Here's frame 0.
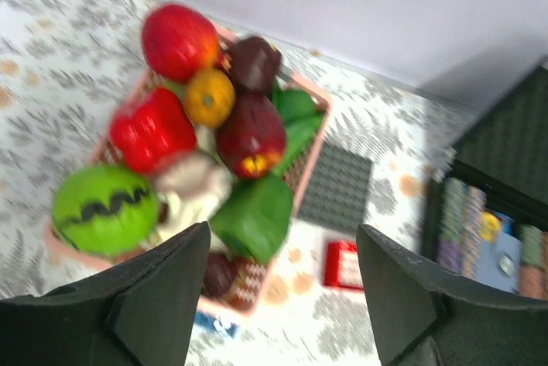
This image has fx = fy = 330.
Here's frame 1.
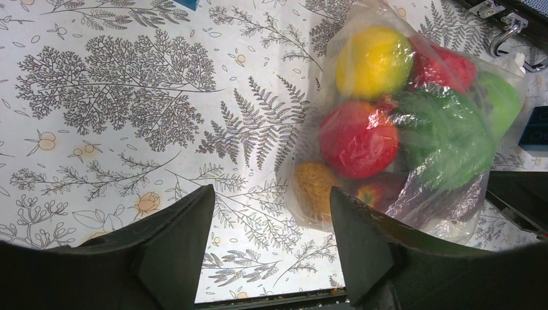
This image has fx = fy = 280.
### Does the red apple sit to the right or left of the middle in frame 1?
Right.

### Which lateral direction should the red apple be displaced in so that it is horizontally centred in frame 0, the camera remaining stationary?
Right.

